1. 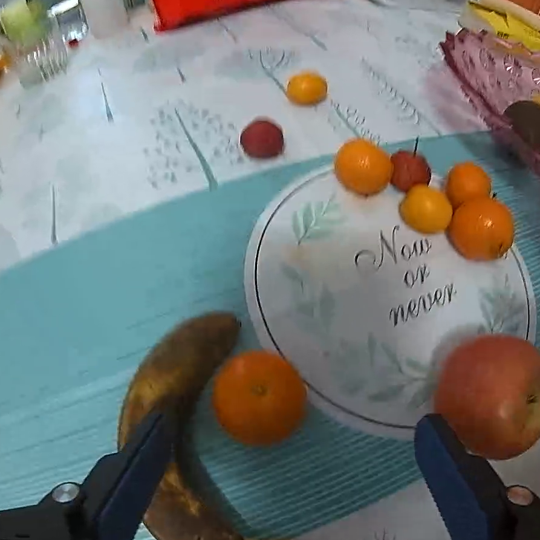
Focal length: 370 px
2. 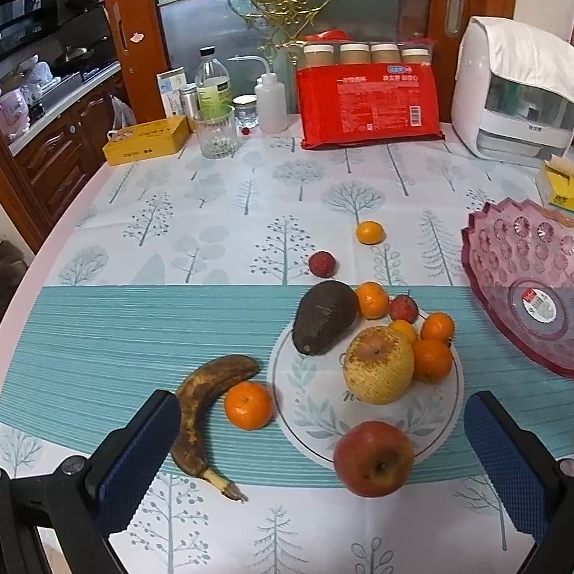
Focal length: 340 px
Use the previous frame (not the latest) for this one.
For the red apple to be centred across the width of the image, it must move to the left.
